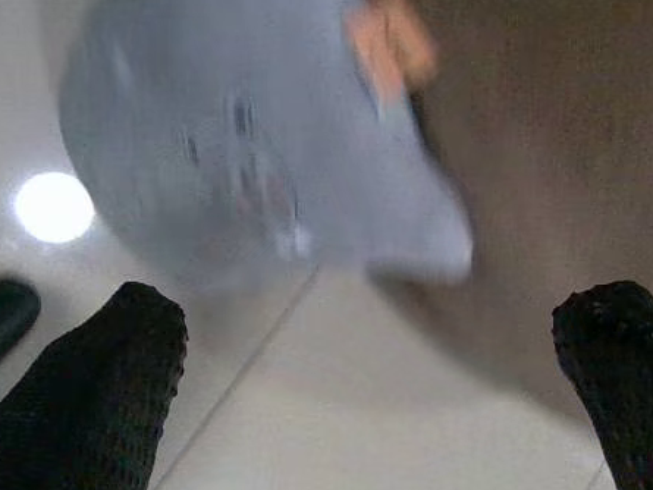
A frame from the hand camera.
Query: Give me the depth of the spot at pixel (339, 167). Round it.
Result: ~32 cm
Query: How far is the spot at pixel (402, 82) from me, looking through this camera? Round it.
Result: ~30 cm
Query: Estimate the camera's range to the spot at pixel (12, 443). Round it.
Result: ~6 cm
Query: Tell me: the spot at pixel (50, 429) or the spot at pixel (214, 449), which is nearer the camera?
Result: the spot at pixel (50, 429)
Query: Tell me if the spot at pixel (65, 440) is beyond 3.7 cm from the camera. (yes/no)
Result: yes
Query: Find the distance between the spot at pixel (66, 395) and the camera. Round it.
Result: ~7 cm
